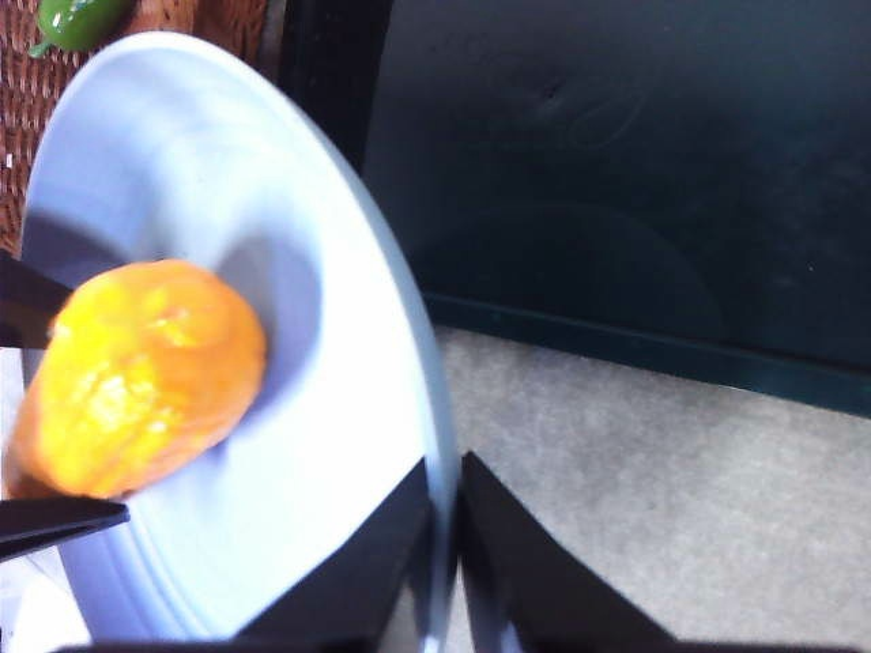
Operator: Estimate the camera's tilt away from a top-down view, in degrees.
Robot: 36 degrees
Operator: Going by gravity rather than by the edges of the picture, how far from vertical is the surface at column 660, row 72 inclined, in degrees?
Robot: 89 degrees
